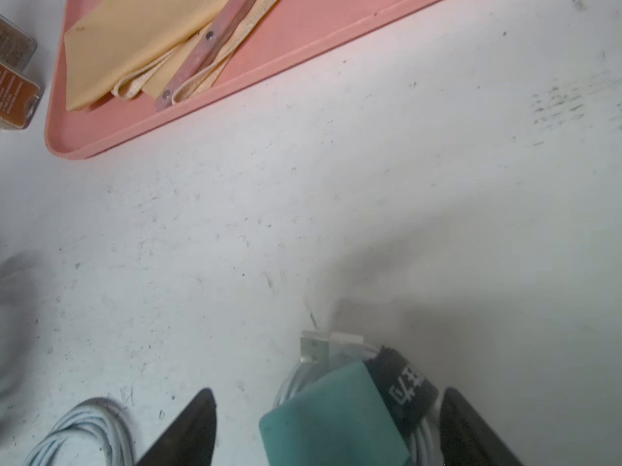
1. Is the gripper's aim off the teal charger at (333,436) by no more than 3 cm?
yes
